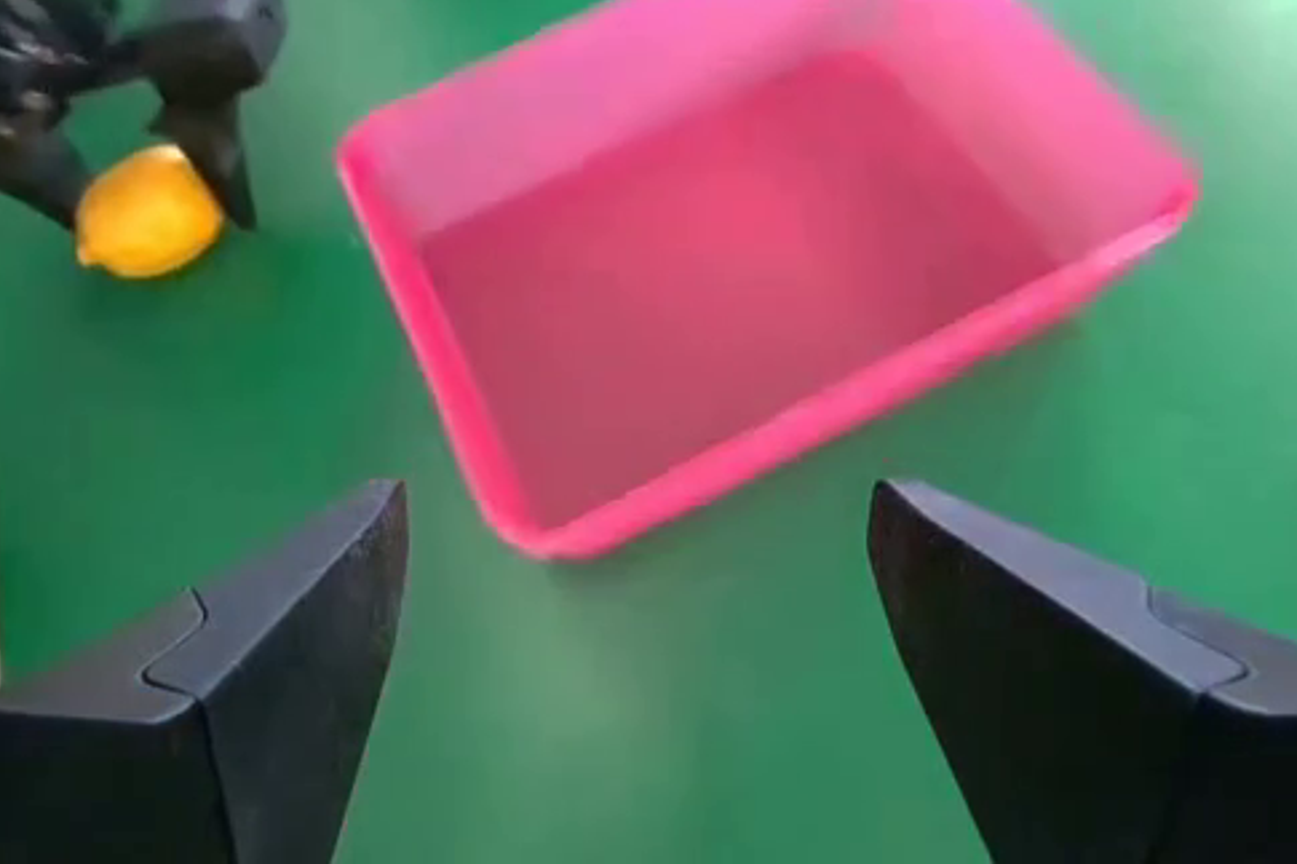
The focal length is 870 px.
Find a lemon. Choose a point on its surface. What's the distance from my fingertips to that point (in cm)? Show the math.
Where the fingertips would meet: at (666, 531), depth ≈ 10.9 cm
Lemon: at (151, 220), depth ≈ 37.8 cm
Ahead = object depth − fingertip depth = 37.8 − 10.9 = 26.9 cm
Right of the fingertips ≈ -19.9 cm
Down from the fingertips ≈ -8.9 cm
Total distance = √(ahead² + right² + down²) = √(26.9² + (-19.9)² + (-8.9)²) = 34.6 cm
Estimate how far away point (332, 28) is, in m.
0.46
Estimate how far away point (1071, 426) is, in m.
0.32
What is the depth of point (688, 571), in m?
0.32
